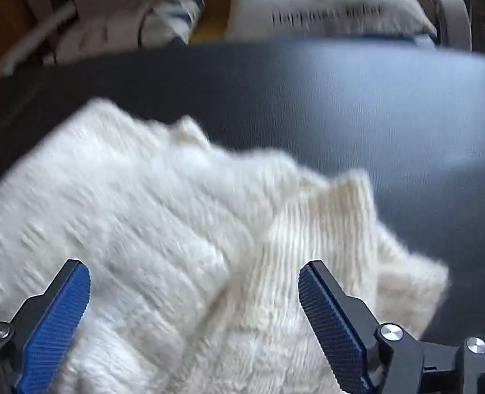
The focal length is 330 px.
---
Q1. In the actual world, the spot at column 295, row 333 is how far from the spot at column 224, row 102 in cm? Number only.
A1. 20.3

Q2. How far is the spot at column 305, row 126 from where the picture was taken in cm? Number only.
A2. 24.9

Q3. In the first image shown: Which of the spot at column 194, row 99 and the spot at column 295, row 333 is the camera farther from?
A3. spot at column 194, row 99

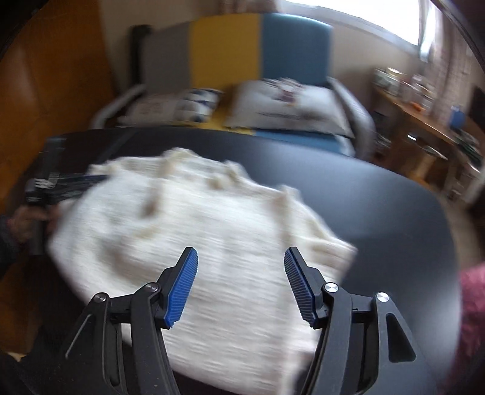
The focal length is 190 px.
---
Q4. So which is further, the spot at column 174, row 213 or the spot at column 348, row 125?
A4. spot at column 348, row 125

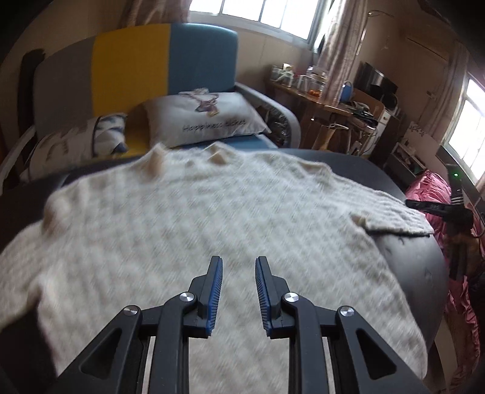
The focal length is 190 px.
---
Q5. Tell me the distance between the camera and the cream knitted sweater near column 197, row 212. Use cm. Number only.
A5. 22.9

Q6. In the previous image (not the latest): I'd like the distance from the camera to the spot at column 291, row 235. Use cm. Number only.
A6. 22.2

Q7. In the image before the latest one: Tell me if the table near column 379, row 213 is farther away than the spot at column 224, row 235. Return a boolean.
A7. True

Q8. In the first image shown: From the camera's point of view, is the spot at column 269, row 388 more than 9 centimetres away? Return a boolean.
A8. True

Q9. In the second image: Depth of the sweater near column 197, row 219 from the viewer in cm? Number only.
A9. 23.9

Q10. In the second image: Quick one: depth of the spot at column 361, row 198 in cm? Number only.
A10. 28.5

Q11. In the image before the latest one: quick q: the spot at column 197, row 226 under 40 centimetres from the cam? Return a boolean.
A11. True

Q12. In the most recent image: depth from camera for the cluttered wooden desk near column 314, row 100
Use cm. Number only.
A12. 92.9

